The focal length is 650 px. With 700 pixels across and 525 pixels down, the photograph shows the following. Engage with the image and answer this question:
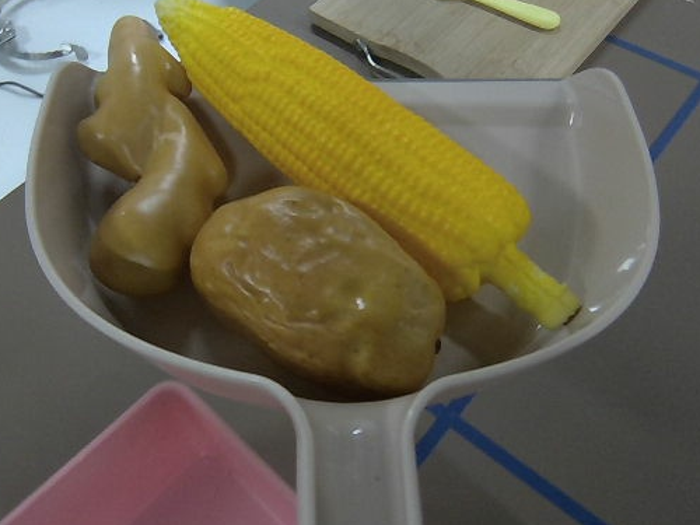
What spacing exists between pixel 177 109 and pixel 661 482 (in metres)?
0.368

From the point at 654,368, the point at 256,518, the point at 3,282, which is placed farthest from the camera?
the point at 3,282

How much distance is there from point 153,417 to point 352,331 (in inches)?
8.47

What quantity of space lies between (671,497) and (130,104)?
1.263ft

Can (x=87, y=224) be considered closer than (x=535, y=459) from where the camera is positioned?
Yes

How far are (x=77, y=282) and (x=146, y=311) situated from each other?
0.085 feet

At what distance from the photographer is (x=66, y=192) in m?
0.215

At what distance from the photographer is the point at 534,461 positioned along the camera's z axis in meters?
0.420

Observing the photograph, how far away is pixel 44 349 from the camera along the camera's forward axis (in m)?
0.466

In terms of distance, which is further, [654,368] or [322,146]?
[654,368]

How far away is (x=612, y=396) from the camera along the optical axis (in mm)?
442

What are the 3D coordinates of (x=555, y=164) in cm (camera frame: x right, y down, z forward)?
(7.9, -3.8, 25.6)

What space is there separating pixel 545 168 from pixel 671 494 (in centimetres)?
26.5

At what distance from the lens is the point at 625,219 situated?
0.757 ft

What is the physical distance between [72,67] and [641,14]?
58.4 cm

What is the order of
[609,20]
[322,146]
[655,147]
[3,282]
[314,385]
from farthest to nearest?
[609,20] → [655,147] → [3,282] → [322,146] → [314,385]

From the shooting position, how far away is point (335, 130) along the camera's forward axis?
0.212 m

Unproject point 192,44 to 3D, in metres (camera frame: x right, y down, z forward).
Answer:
(-0.056, -0.077, 0.229)

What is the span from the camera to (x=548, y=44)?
600 mm

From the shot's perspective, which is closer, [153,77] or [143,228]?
[143,228]

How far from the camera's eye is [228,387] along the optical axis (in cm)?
15.7

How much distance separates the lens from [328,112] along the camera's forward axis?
21.4cm

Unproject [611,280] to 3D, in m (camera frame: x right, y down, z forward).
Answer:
(0.086, 0.006, 0.221)
